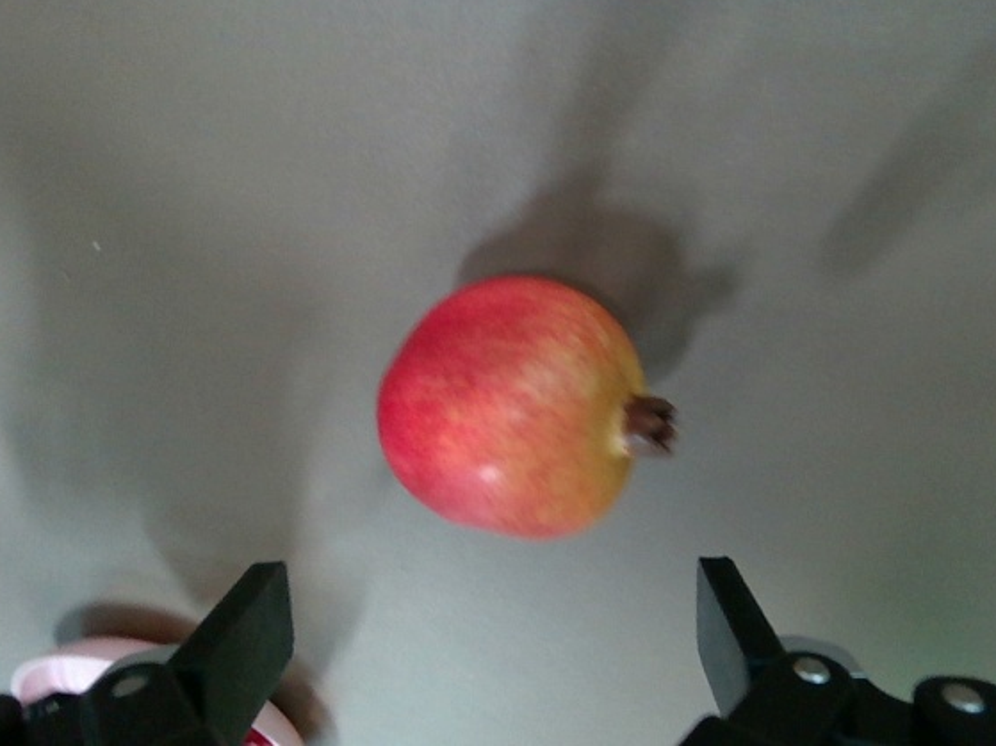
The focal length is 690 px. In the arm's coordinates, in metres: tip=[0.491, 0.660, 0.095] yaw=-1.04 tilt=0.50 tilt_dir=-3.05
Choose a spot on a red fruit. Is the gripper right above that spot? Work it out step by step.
Red fruit: pixel (519, 408)
Where the gripper would land: (513, 517)
Error right in the picture ~ 0.000 m
Error up in the picture ~ 0.029 m
Picture right, in the arm's axes = (cos(yaw), sin(yaw)) = (cos(-1.04), sin(-1.04)) = (0.506, -0.862)
Picture up, in the arm's axes = (-sin(yaw), cos(yaw)) = (0.862, 0.506)
Move = error right * picture right + error up * picture up = 0.000 * (0.506, -0.862) + 0.029 * (0.862, 0.506) = (0.025, 0.015) m
Target = tip + move = (0.491, 0.660) + (0.025, 0.015) = (0.516, 0.675) m
Length of the move = sqrt(0.025**2 + 0.015**2) = 0.029 m
Lined up (within 0.02 m)? 0.029 >= 0.02, so no
